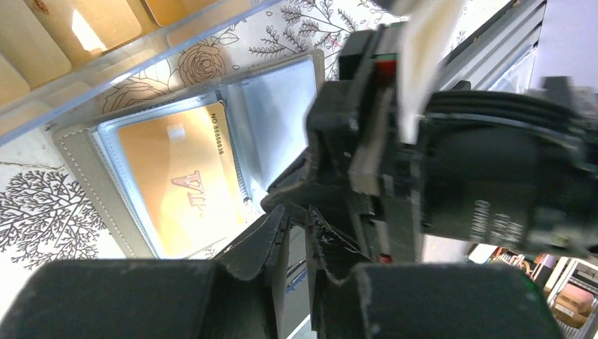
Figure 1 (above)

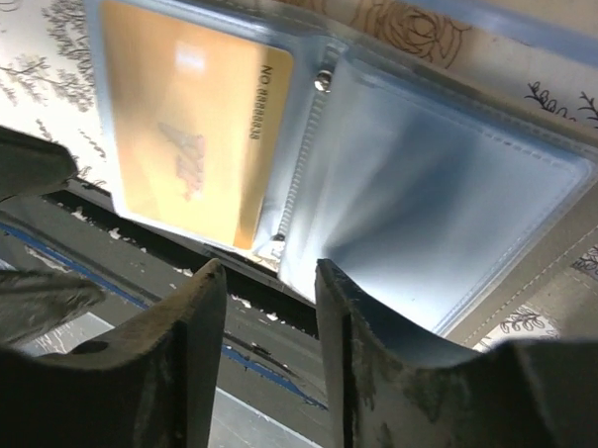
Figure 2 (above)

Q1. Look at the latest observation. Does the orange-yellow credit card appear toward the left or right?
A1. left

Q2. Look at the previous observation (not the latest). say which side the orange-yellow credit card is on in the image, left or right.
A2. left

